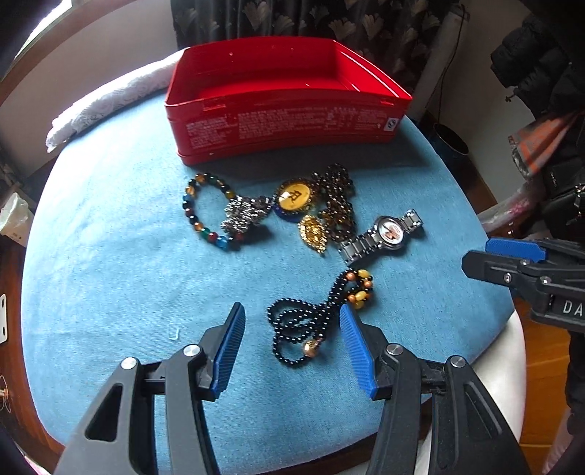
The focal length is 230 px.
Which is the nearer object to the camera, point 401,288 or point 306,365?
point 306,365

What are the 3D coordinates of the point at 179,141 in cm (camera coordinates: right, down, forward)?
(-9.9, -9.4, 16.4)

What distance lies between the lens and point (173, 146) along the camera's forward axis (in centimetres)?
20.1

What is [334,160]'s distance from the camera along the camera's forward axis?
21.0cm

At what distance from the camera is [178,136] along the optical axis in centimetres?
15.8

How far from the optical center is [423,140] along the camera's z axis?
0.254m

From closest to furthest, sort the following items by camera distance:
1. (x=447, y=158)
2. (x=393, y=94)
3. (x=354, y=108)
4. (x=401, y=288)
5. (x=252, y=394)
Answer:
(x=252, y=394)
(x=401, y=288)
(x=354, y=108)
(x=393, y=94)
(x=447, y=158)

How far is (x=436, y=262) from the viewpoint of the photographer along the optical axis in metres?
0.173

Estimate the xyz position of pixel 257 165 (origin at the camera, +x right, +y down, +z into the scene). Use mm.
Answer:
(-32, -77, 197)

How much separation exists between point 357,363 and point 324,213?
117 millimetres

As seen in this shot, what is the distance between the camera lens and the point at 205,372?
0.065 meters

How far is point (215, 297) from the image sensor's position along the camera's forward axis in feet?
0.474

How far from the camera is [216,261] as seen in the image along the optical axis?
0.156 m

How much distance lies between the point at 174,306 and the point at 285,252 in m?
0.089

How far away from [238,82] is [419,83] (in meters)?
1.038

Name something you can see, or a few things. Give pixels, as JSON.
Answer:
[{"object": "black bead necklace", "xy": [314, 318]}]

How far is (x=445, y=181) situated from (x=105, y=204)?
1.256ft

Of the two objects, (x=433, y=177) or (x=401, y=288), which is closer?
(x=401, y=288)
